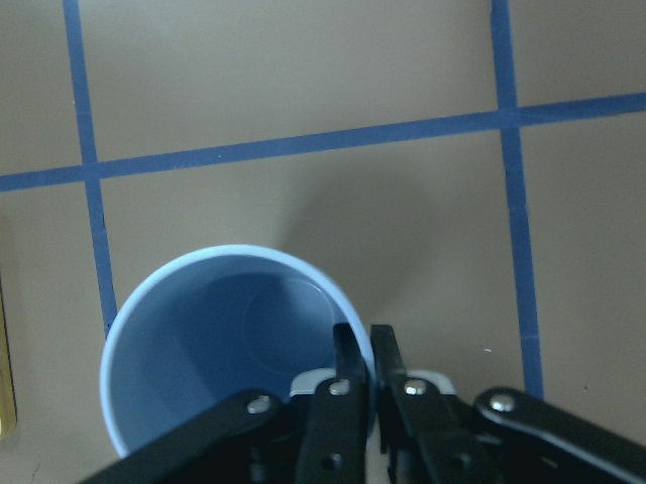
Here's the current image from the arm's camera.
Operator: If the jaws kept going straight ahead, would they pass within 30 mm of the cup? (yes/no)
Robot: no
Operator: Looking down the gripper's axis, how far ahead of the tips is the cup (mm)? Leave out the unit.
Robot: 61
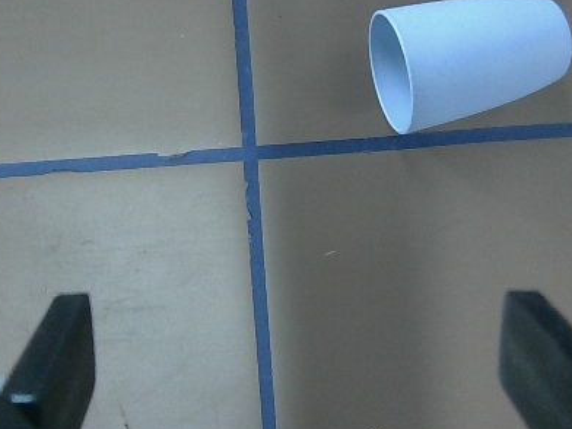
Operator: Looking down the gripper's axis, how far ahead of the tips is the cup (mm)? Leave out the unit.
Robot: 245
